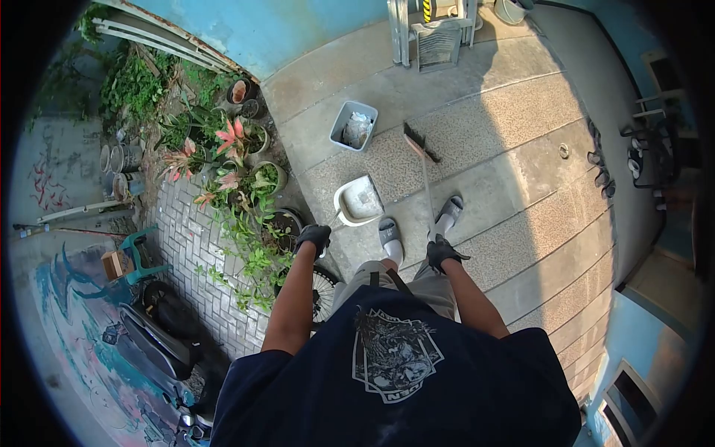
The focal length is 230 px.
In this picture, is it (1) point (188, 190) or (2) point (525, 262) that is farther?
(1) point (188, 190)

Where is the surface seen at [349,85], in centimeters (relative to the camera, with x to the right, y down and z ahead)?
(-6.7, -91.0, 127.7)

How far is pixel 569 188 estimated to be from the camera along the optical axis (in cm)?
110.2

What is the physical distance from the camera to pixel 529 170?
1.152 meters

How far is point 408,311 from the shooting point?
1.444 ft

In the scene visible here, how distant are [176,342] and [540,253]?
2.981 m

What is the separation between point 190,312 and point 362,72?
245.9cm

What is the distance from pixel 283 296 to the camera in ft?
1.398

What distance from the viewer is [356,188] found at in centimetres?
133.2

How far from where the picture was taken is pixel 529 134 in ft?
3.621

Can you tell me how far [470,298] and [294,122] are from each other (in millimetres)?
1386

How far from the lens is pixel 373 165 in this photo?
51.89 inches

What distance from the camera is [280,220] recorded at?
56.09 inches

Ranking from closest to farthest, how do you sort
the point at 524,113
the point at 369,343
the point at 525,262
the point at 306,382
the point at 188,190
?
the point at 306,382 → the point at 369,343 → the point at 524,113 → the point at 525,262 → the point at 188,190

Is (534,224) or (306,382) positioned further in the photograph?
(534,224)

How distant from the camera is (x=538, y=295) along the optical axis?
1.256 metres

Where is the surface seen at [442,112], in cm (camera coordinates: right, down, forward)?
(50.6, -69.4, 120.3)

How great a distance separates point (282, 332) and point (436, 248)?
46.8cm

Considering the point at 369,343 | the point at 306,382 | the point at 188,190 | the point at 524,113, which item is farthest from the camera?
the point at 188,190

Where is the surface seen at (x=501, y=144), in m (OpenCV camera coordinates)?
(0.885, -0.511, 1.161)

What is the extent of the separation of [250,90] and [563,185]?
2.370 m

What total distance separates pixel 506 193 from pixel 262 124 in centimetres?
176.0

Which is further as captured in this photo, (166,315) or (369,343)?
(166,315)
